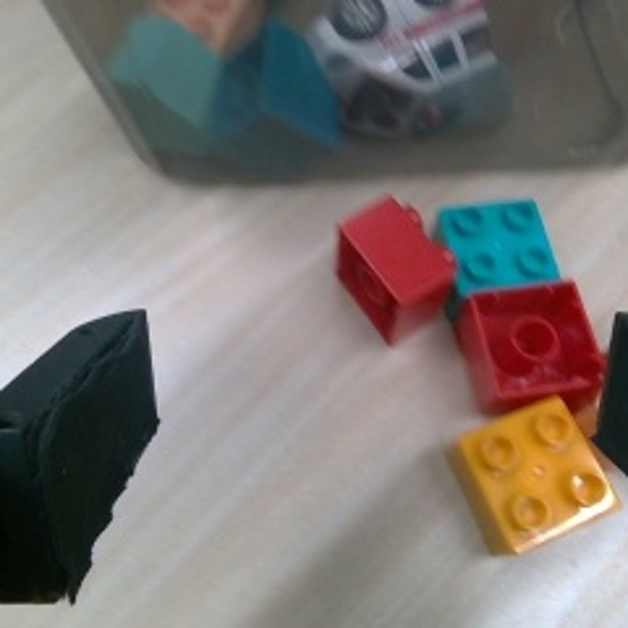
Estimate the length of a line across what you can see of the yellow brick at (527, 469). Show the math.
True size ≈ 3.1 cm
Edge pixels: (502, 419), (559, 534)
Apparent size = √((559 − 502)² + (534 − 419)²) = 128 px
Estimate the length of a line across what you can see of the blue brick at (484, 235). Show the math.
True size ≈ 2.7 cm
Edge pixels: (474, 204), (502, 286)
Apparent size = √((502 − 474)² + (286 − 204)²) = 87 px
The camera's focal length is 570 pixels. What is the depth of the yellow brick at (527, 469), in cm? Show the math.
Distance from the camera = focal length × true size / apparent size = 570 × 3.1 / 128 = 13.8 cm
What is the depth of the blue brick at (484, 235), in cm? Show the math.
Distance from the camera = focal length × true size / apparent size = 570 × 2.7 / 87 = 17.7 cm
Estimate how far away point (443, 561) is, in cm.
15.6
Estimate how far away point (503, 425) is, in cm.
15.1
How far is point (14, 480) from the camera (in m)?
0.06
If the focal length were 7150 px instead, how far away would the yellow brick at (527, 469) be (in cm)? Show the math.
Distance from the camera = focal length × true size / apparent size = 7150 × 3.1 / 128 = 173.2 cm
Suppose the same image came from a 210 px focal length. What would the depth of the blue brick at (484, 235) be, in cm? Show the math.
Distance from the camera = focal length × true size / apparent size = 210 × 2.7 / 87 = 6.5 cm
